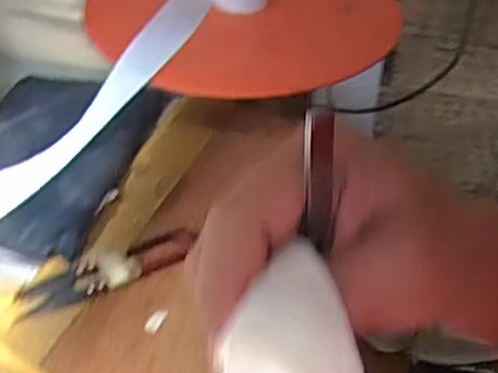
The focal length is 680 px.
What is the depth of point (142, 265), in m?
0.444
